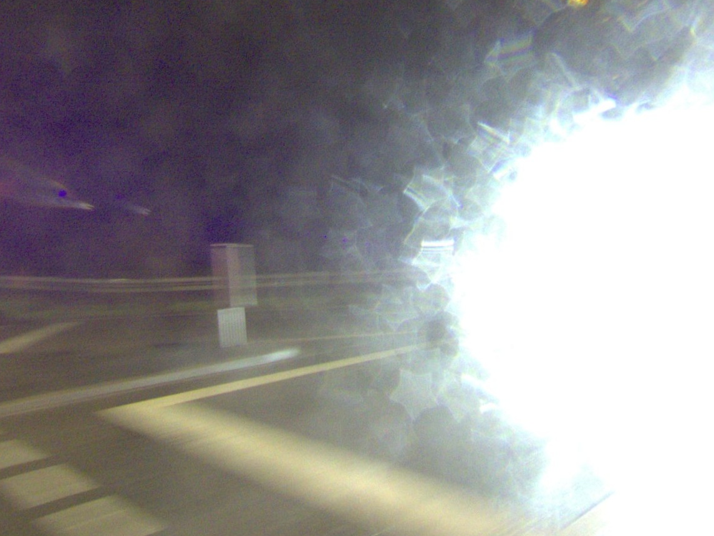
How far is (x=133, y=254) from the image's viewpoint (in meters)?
18.4

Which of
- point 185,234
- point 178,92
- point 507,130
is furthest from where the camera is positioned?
point 507,130

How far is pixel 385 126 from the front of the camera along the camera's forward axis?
3762cm

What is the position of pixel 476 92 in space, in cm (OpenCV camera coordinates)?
(773, -1116, 4158)

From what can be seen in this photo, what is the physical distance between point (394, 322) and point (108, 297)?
8235 mm

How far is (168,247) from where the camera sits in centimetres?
2152

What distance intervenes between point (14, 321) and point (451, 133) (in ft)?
106

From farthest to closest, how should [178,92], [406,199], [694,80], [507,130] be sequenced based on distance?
[694,80] → [406,199] → [507,130] → [178,92]

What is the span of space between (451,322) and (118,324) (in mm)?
6042

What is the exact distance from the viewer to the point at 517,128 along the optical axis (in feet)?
107

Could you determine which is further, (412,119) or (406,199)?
(406,199)

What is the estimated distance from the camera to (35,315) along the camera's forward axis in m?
13.0

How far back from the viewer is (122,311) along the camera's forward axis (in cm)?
1316

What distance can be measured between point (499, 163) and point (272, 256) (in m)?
16.1

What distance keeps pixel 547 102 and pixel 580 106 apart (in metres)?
2.21

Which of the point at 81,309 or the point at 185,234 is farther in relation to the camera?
the point at 185,234

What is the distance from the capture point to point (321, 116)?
120 ft

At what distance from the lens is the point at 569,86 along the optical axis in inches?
1387

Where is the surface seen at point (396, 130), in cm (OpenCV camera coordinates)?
(236, -805, 3774)

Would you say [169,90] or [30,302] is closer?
[30,302]

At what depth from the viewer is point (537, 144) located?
35.1m

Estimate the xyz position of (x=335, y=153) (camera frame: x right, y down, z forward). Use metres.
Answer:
(-1.37, -6.83, 38.28)

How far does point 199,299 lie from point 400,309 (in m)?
9.17
